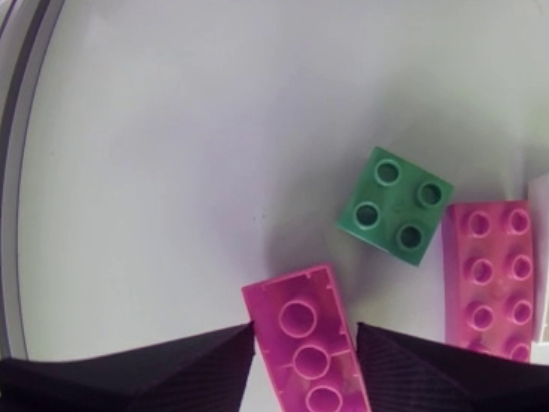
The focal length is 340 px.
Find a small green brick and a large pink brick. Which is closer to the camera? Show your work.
Small green brick: at (391, 215), depth ≈ 11.2 cm
Large pink brick: at (296, 306), depth ≈ 13.7 cm
Depths: 11.2 < 13.7
Closer to the camera: small green brick
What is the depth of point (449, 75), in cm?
12.7
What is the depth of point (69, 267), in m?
0.15
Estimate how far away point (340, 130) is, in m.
0.13
